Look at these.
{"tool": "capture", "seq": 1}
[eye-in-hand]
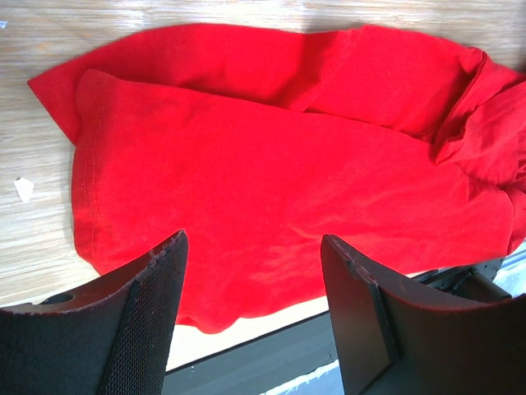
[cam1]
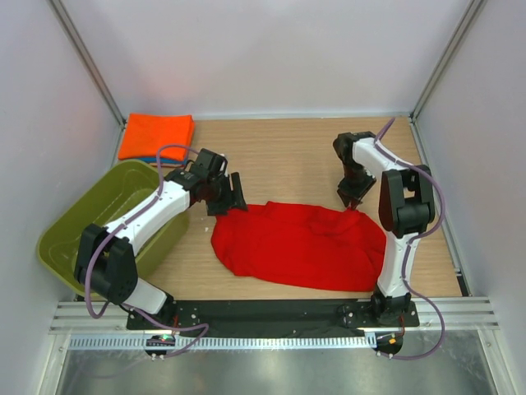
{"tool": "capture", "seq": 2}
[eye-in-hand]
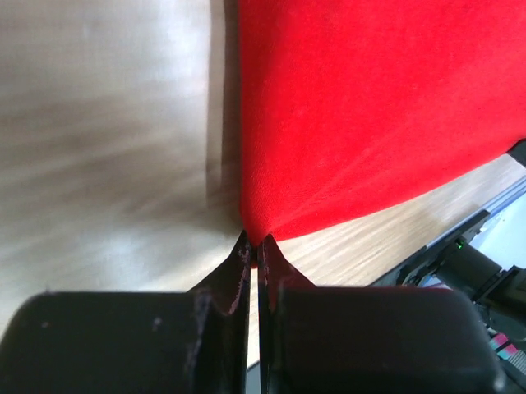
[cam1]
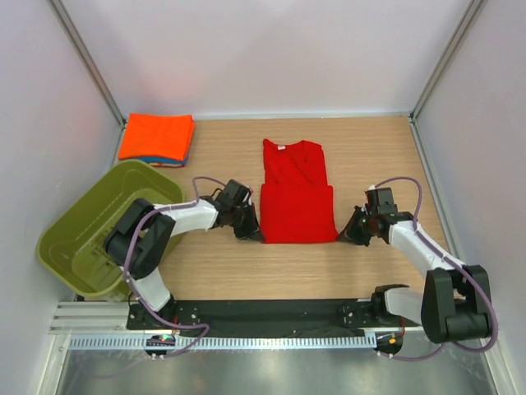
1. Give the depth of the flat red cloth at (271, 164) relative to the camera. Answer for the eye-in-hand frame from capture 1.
24.7 cm.
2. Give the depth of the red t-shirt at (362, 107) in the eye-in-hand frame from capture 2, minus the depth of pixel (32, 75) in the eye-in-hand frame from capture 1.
-3.4 cm.
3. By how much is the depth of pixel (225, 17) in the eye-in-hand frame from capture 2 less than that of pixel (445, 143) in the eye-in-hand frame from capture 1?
21.9 cm.
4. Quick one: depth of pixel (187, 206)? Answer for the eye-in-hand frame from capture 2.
12.4 cm.
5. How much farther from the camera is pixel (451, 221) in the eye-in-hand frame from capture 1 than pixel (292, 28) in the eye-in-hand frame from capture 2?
28.6 cm.
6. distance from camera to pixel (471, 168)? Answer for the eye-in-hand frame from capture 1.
37.4 cm.
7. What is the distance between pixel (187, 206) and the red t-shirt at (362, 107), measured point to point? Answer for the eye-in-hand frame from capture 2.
8.4 cm.
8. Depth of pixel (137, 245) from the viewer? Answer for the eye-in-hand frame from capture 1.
22.1 cm.
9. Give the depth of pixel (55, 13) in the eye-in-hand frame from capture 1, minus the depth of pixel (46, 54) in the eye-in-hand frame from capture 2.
9.2 cm.
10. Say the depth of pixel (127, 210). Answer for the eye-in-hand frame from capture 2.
10.9 cm.
